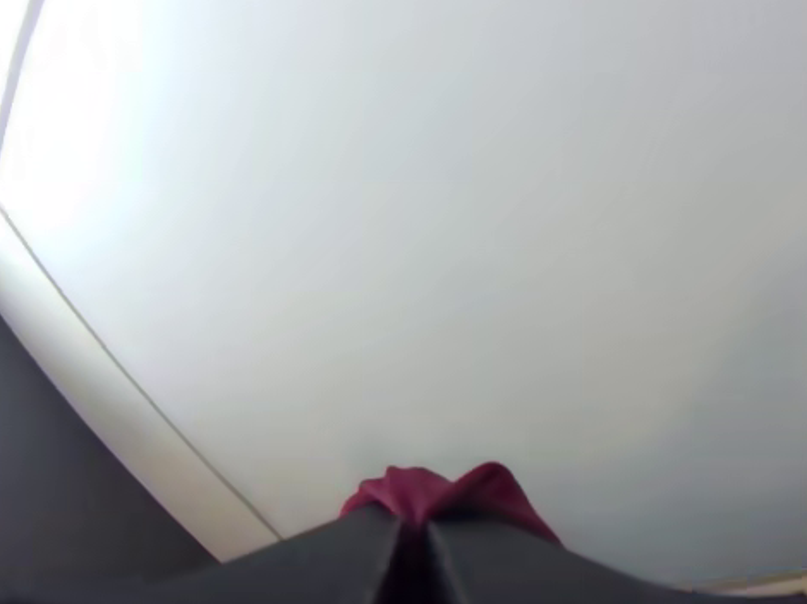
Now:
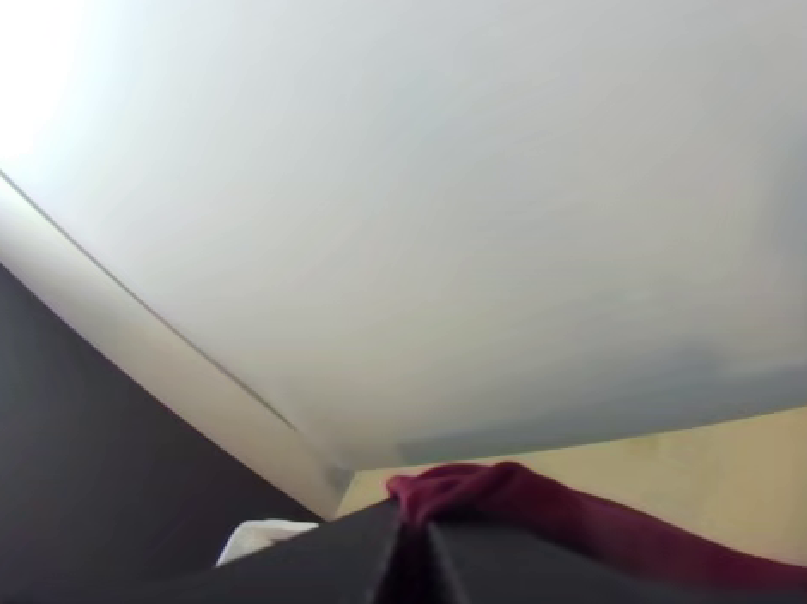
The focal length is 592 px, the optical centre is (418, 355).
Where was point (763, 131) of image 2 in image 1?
[778, 335]
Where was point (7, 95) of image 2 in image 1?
[60, 196]
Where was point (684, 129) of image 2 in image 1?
[707, 332]
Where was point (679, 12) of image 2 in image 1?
[714, 228]
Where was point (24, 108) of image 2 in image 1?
[76, 214]
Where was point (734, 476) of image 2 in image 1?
out of view
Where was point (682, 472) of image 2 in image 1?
out of view
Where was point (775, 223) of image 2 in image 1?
[781, 415]
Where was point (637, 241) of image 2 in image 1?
[654, 426]
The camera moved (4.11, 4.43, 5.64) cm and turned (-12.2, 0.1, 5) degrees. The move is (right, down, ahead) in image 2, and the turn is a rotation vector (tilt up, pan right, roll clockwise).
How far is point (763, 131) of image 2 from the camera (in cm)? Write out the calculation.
Same point in image 1: (778, 335)
Lens distortion: too large to triangulate
Estimated depth ≈ 44.6 cm
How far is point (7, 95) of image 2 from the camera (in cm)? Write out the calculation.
Same point in image 1: (60, 196)
Lens distortion: too large to triangulate
Estimated depth ≈ 83.1 cm
